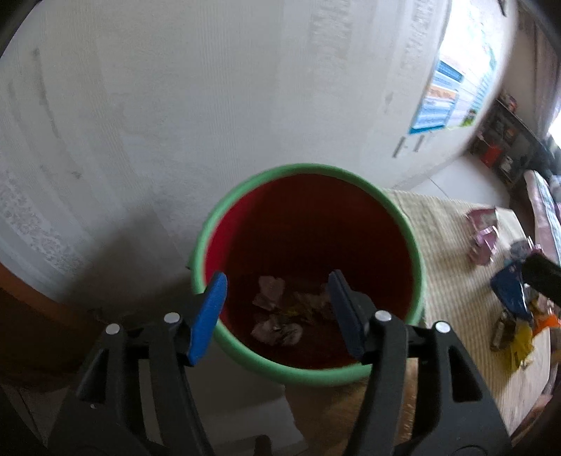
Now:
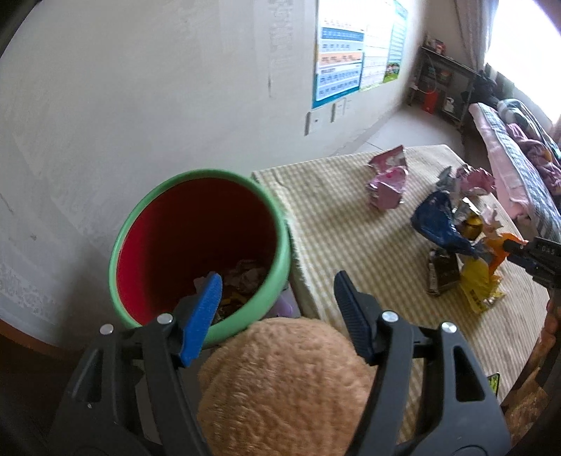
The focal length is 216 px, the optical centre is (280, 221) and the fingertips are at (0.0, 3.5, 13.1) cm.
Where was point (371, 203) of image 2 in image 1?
[469, 255]
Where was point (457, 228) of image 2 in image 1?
[525, 301]
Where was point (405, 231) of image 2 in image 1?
[486, 289]
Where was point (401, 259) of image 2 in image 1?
[481, 313]
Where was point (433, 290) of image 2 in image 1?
[495, 346]
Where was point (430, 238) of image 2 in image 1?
[503, 301]
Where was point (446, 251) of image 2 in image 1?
[512, 316]
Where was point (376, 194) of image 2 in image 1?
[475, 248]
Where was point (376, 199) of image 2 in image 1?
[474, 253]
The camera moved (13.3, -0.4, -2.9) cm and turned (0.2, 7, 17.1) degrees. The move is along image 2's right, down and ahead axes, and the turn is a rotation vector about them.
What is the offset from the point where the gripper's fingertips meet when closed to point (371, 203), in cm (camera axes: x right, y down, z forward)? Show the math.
In image 1: (469, 255)
Lens distortion: too large to triangulate
Depth ~ 30.9 cm
Right of the camera ~ 14.0 cm
Down from the camera ~ -2.7 cm
From the fingertips = (right, down, depth) - fingertips = (14.0, -2.7, 30.9) - (0.0, 3.5, 13.1) = (14.0, -6.2, 17.8) cm
Between the fingers? no
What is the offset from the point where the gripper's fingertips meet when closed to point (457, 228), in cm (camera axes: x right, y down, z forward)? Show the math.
In image 1: (525, 301)
Lens distortion: too large to triangulate
Depth ~ 22.3 cm
Right of the camera ~ 24.4 cm
Down from the camera ~ 1.0 cm
From the fingertips = (right, down, depth) - fingertips = (24.4, 1.0, 22.3) - (0.0, 3.5, 13.1) = (24.4, -2.5, 9.2) cm
Between the fingers? no
